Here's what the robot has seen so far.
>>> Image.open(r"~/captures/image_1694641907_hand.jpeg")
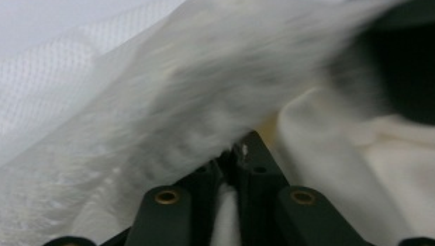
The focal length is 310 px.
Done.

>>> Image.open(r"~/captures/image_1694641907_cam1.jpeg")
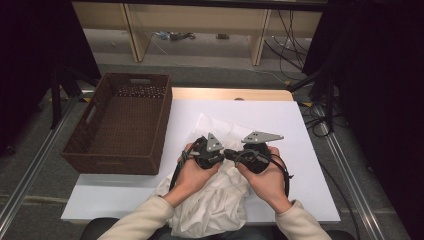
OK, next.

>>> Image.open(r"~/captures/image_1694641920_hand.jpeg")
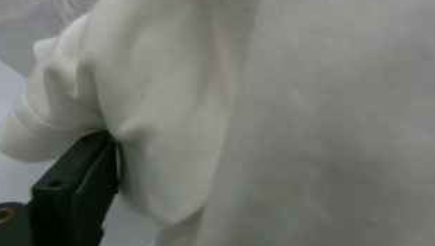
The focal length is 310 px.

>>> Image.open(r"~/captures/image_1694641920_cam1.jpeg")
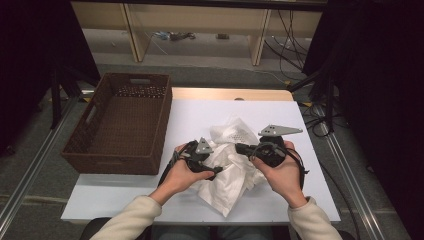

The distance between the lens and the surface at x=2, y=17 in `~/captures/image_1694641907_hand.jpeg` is 273 millimetres.
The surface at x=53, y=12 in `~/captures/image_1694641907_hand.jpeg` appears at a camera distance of 278 millimetres.
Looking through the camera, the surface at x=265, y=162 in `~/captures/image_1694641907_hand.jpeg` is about 86 millimetres away.
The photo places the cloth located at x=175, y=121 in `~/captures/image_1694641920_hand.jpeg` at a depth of 79 millimetres.
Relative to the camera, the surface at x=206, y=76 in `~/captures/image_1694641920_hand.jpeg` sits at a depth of 79 millimetres.
